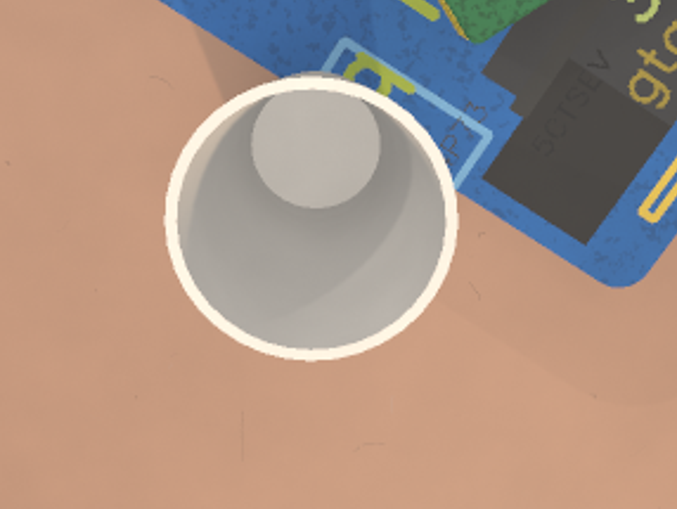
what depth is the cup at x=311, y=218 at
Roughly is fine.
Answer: The distance from the camera to the cup at x=311, y=218 comes out to 36 centimetres.
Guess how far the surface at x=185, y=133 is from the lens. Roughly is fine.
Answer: The surface at x=185, y=133 is at a depth of 37 centimetres.
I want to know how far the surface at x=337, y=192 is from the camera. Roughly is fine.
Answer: The z-distance from the camera to the surface at x=337, y=192 is 37 centimetres.
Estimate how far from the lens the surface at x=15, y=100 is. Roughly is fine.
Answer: The range from the camera to the surface at x=15, y=100 is 37 centimetres.
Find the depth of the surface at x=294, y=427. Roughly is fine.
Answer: Measured from the camera, the surface at x=294, y=427 is 40 centimetres away.
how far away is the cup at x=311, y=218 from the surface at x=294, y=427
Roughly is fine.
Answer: The segment joining the surface at x=294, y=427 and the cup at x=311, y=218 has a length of 9 centimetres.
